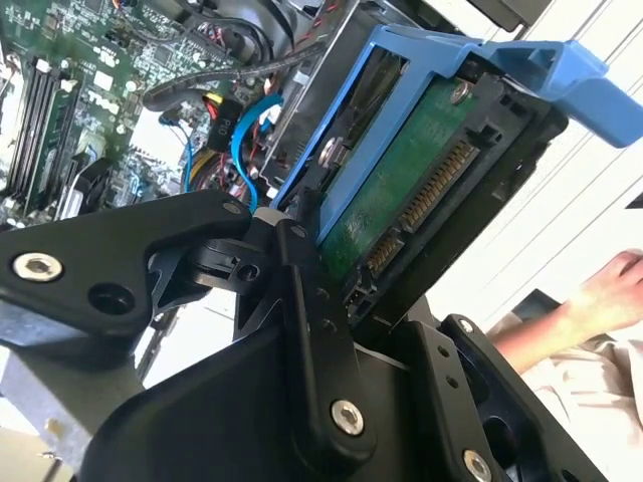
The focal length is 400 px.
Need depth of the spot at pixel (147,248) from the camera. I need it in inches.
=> around 3.2in
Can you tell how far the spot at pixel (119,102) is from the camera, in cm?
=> around 34.7cm
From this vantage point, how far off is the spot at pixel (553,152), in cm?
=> around 38.6cm
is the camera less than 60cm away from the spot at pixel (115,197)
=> yes
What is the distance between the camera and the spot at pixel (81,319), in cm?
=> around 6.2cm
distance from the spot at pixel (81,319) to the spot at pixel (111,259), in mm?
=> around 15mm
